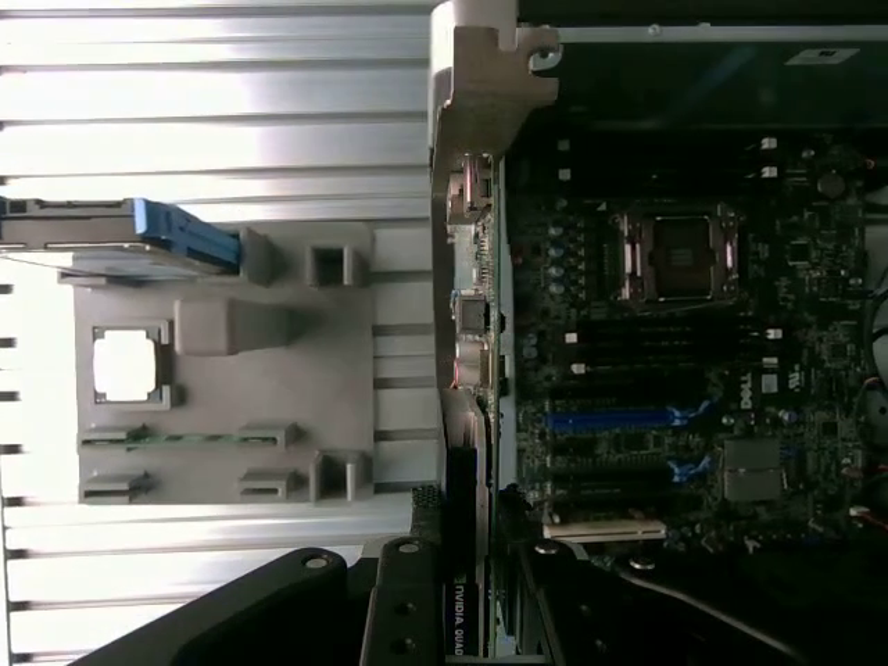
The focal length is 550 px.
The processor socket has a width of 3.3 inches.
